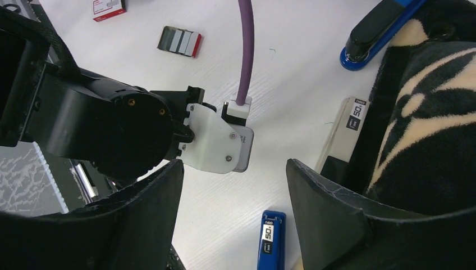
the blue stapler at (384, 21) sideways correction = right by 17 cm
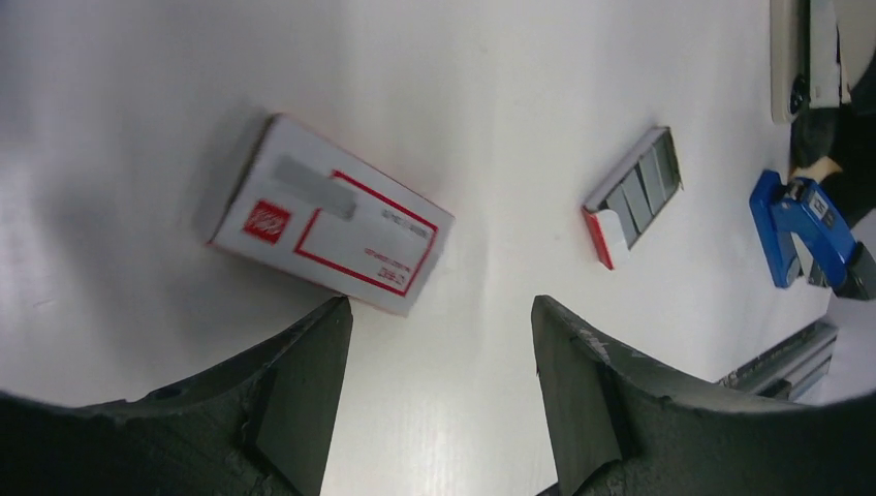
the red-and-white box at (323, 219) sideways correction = left by 3 cm
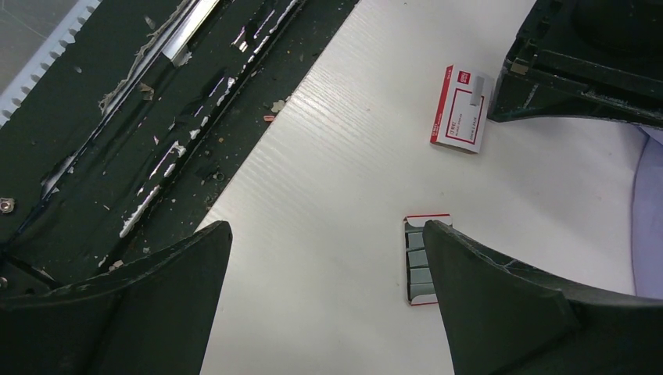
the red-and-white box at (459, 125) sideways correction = right by 11 cm
